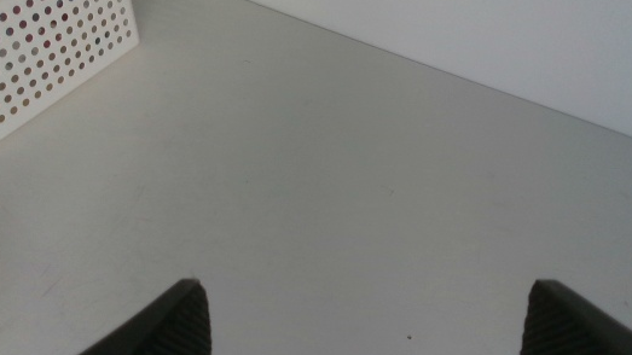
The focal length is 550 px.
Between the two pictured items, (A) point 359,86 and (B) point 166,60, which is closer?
(A) point 359,86

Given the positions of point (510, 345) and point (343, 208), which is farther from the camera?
point (343, 208)

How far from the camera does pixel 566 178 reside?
0.55 meters

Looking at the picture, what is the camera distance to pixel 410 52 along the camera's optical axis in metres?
0.70

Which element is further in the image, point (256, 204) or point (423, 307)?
point (256, 204)

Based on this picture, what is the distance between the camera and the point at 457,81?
0.67 meters

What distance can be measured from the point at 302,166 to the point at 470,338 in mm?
243

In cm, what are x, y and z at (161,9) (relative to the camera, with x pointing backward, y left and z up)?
(-80.1, 22.3, 24.4)

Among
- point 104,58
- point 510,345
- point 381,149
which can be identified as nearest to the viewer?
point 510,345

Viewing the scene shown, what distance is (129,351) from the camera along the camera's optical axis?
0.09 m

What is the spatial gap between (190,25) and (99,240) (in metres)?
0.37

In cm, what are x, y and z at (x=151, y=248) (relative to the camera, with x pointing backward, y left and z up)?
(-51.3, 15.1, -6.5)

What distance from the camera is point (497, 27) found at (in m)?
0.60

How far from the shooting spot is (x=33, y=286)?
0.49m

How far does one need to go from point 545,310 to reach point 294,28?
2.295 feet

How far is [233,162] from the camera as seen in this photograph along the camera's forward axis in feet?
1.92

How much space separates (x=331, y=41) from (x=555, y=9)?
0.29 meters

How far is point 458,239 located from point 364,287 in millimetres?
103

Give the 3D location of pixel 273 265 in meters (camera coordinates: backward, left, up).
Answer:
(-0.496, 0.038, -0.079)

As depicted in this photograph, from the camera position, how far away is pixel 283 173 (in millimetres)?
573

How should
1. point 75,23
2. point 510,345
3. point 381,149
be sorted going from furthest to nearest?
point 75,23
point 381,149
point 510,345

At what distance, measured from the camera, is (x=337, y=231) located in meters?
0.52

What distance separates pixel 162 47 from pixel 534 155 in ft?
1.60
